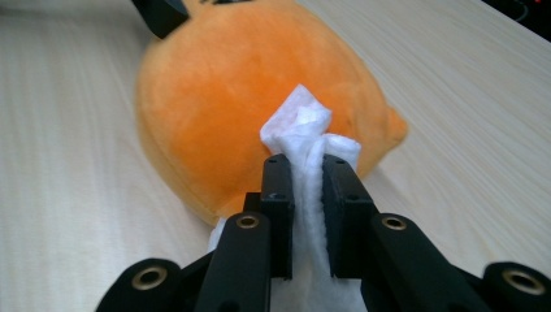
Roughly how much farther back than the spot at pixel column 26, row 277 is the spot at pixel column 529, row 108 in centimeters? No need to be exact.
The gap is 15 cm.
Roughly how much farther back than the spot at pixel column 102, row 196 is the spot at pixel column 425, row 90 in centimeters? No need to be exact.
The gap is 11 cm.
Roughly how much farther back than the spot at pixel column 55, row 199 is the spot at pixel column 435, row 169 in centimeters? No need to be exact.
The gap is 6 cm.
